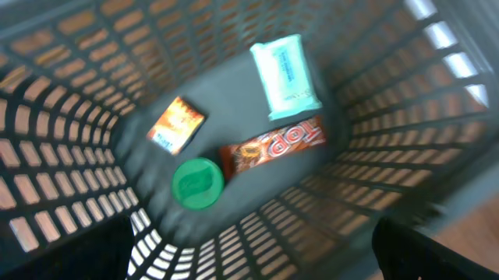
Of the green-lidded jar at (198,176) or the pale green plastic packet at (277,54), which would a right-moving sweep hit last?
The pale green plastic packet.

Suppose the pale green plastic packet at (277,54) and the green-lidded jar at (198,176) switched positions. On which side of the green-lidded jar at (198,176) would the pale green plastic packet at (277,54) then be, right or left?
Left.

